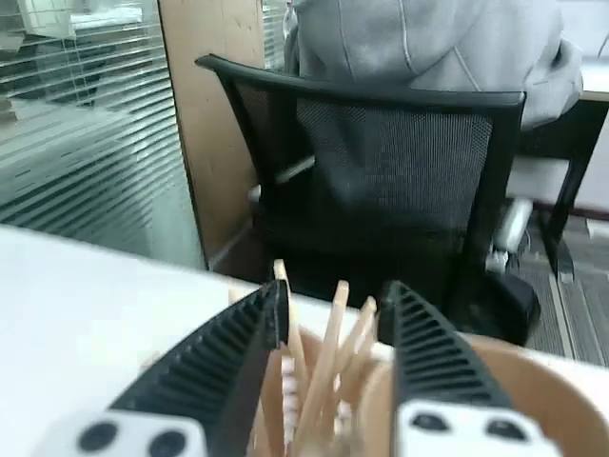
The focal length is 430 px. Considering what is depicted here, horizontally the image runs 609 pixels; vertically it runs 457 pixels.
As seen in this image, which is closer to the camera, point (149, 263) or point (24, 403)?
point (24, 403)

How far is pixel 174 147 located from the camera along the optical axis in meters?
1.269

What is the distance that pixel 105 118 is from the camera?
1035 mm

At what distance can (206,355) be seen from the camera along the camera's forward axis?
96 millimetres

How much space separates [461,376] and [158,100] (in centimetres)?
124.6

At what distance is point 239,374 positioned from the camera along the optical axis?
0.305 ft

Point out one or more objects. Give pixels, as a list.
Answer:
- upright chopsticks (328, 357)

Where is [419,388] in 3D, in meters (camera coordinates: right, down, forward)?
(0.021, 0.032, 0.087)

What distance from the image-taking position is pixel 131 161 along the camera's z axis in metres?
1.135

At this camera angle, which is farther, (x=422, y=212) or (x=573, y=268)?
(x=573, y=268)

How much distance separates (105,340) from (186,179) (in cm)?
101.4

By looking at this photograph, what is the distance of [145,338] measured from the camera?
381 millimetres

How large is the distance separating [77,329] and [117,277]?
7.1cm

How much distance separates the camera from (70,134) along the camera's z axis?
963 millimetres

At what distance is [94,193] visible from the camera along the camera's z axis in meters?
1.044

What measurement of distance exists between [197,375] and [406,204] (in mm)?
643

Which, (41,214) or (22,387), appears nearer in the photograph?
(22,387)

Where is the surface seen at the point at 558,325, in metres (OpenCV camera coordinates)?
(0.838, 0.328, 1.472)
